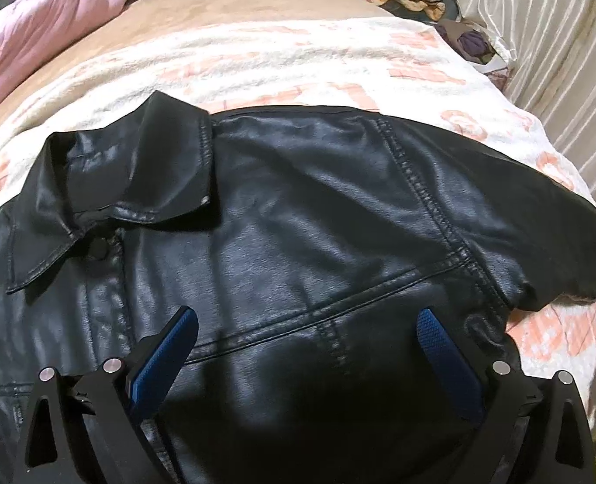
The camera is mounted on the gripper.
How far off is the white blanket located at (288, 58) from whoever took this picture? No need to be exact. 0.27 meters
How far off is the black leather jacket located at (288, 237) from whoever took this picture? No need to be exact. 0.14 meters
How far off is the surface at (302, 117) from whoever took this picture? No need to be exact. 0.18 meters
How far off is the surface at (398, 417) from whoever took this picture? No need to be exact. 0.10 meters
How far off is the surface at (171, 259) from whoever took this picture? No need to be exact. 0.14 meters
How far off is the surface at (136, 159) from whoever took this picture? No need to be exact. 0.15 meters
